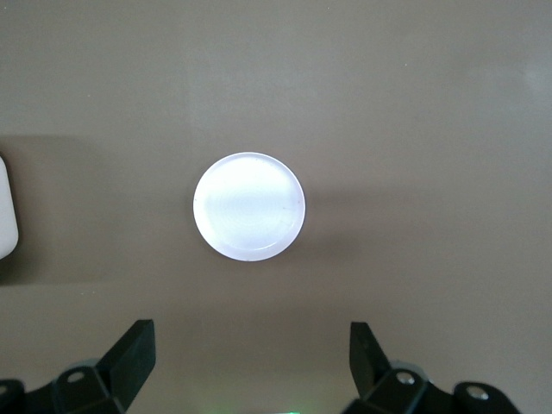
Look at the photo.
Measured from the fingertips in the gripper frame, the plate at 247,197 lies 37 mm to the left, 31 mm up and 410 mm forward.
